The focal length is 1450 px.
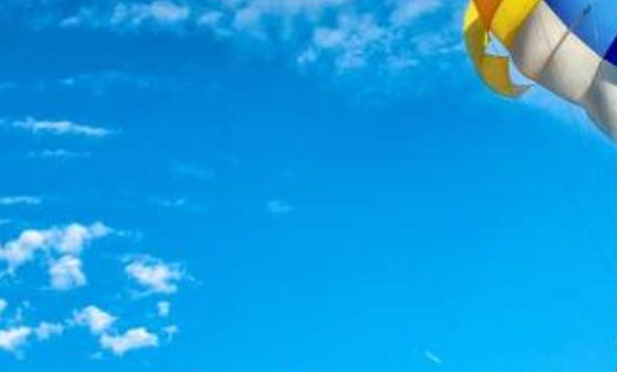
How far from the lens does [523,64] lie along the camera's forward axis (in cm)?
2380

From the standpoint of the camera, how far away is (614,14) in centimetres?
2309

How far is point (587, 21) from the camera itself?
2311 cm

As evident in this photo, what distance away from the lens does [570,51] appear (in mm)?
23450

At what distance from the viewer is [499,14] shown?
23622 mm

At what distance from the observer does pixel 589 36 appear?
913 inches

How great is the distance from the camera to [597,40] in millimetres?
23183
